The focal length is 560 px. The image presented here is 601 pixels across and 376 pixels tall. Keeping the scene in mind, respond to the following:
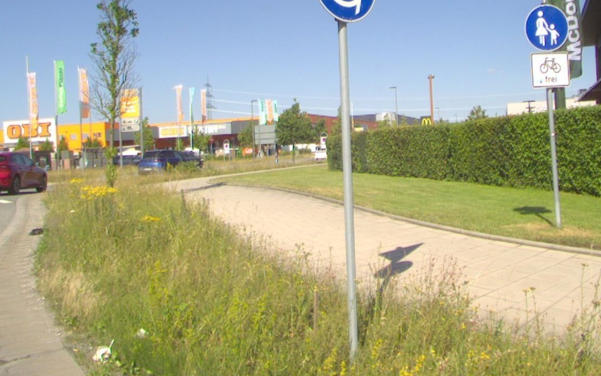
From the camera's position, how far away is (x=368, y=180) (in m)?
17.0

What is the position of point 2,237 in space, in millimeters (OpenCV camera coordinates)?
(-4728, 731, 9300)

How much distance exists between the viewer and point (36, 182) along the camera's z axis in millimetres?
21045

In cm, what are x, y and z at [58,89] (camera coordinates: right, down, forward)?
(-2096, -830, 4946)

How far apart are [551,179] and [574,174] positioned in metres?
0.73

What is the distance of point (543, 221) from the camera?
7947mm

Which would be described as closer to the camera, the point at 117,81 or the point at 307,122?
the point at 117,81

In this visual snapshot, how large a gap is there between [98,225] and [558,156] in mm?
8797

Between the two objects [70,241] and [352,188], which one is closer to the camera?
[70,241]

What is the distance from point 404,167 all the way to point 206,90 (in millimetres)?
61326

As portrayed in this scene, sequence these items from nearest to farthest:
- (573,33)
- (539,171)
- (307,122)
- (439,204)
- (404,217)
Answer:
(573,33) → (404,217) → (439,204) → (539,171) → (307,122)

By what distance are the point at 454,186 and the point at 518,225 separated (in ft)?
20.3

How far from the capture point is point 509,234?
7.16m

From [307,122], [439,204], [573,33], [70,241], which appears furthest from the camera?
[307,122]

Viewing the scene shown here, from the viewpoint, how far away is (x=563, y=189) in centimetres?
1135

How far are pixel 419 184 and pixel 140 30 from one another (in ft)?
26.7

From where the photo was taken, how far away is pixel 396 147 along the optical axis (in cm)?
1830

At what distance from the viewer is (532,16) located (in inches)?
275

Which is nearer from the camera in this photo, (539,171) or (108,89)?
(539,171)

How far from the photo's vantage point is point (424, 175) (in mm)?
16790

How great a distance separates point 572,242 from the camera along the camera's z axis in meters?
6.65

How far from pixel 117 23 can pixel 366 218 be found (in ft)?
26.3

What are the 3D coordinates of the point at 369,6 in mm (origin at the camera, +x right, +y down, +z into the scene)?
(480, -1217, 3791)
